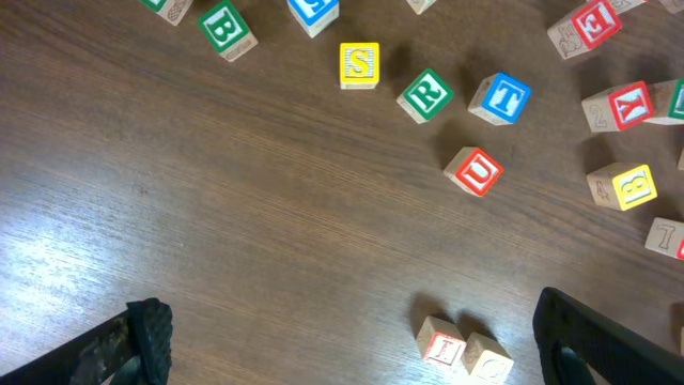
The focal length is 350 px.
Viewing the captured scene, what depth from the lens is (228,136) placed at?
1.003ft

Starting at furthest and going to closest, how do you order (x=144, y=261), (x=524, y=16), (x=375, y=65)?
(x=144, y=261), (x=524, y=16), (x=375, y=65)

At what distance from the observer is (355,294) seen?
327mm

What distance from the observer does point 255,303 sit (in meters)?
0.33

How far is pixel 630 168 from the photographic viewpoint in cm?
28.4

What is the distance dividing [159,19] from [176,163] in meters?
0.12

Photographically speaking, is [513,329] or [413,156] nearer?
[413,156]

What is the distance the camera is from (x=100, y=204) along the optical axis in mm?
313

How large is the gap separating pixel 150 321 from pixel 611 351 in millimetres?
100

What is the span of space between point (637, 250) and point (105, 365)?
412 millimetres

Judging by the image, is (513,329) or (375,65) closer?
(375,65)

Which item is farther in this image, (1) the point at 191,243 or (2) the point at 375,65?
(1) the point at 191,243

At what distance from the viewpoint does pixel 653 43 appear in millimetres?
297

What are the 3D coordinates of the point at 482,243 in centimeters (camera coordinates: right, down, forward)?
(12.9, 4.6, 32.1)

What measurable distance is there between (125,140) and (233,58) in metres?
0.12

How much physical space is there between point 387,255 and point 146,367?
25.3 centimetres

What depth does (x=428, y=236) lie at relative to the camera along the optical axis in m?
0.32

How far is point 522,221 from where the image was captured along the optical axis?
0.32m

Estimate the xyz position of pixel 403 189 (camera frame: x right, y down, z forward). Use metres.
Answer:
(0.055, -0.003, 0.313)

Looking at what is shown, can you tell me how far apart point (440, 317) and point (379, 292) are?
0.210 ft

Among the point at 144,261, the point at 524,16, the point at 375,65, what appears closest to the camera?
the point at 375,65

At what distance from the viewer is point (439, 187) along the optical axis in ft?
1.03

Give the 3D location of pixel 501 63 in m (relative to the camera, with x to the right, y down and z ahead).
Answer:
(0.138, -0.112, 0.299)
